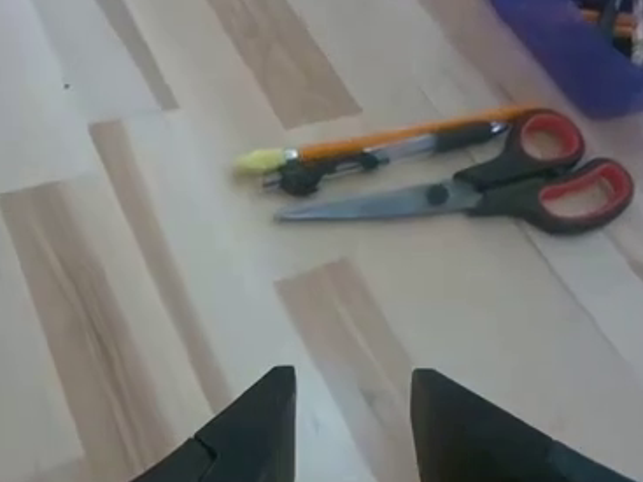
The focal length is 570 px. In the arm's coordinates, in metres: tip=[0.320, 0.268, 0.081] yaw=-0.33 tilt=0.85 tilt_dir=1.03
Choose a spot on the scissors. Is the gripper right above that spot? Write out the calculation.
Scissors: pixel (512, 184)
Going straight down, the gripper lands at: (268, 473)
Gap right in the image ≈ 0.119 m
Gap up in the image ≈ 0.143 m
Image right, in the arm's axes = (cos(yaw), sin(yaw)) = (cos(-0.33), sin(-0.33)) = (0.946, -0.324)
Image up, in the arm's axes = (-sin(yaw), cos(yaw)) = (0.324, 0.946)
Move = gap right × image right + gap up × image up = 0.119 × (0.946, -0.324) + 0.143 × (0.324, 0.946) = (0.159, 0.097) m
Goal = tip + move = (0.320, 0.268) + (0.159, 0.097) = (0.479, 0.365) m
Distance to move = √(0.159² + 0.097²) = 0.186 m
Lined up (within 0.02 m)? 0.186 ≥ 0.02, so no
